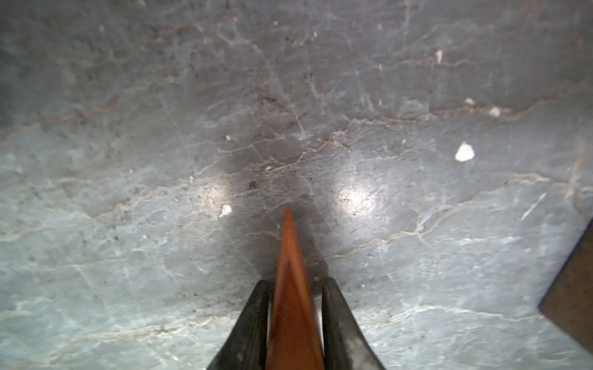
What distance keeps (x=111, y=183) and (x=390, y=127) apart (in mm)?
105

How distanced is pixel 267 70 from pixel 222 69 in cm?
1.4

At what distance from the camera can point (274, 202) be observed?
0.271 ft

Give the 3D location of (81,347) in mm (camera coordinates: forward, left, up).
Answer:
(98, 101, -76)

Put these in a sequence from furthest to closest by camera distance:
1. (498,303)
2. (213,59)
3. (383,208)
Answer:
(498,303) > (383,208) > (213,59)

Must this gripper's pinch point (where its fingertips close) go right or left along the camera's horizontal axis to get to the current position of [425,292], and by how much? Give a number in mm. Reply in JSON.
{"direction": "right", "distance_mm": 65}

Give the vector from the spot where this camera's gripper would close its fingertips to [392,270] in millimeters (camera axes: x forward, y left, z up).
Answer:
(2, -45, 9)

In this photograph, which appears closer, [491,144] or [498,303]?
[491,144]

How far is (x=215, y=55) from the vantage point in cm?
6.6

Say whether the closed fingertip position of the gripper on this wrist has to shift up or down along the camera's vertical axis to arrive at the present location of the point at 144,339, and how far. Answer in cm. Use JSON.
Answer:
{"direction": "down", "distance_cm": 2.2}

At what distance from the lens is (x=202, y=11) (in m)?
0.062

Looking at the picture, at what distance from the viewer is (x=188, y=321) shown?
9.8cm

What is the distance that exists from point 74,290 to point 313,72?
12.9 cm

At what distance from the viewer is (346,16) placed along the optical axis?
0.065 meters

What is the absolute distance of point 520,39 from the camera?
0.071m

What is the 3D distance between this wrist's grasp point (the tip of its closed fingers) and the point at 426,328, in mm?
76

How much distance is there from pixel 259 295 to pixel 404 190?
2.74 inches

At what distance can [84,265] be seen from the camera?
0.279ft

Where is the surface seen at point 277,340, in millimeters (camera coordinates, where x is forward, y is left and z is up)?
(66, 6, -49)

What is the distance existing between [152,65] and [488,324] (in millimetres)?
192

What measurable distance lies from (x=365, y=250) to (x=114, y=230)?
0.104 m

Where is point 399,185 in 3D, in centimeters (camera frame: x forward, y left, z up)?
(8.4, -4.2, -0.3)

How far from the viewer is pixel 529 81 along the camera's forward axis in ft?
0.248

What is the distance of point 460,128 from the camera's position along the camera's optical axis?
79mm

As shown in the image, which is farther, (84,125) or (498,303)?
(498,303)

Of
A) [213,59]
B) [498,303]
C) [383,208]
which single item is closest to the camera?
[213,59]
